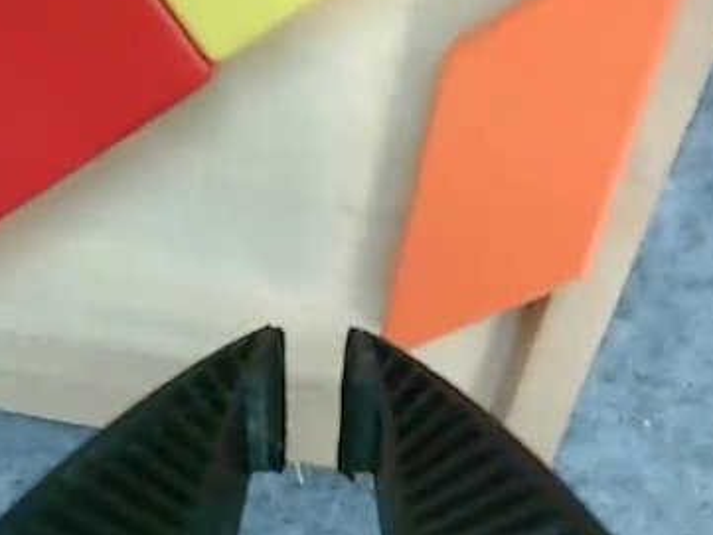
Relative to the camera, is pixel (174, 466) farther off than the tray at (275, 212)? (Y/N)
N
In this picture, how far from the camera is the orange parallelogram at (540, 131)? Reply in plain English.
The range from the camera to the orange parallelogram at (540, 131) is 0.115 meters.
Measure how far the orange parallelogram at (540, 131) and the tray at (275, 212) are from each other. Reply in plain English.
From the orange parallelogram at (540, 131) to the tray at (275, 212) it is 0.039 meters.
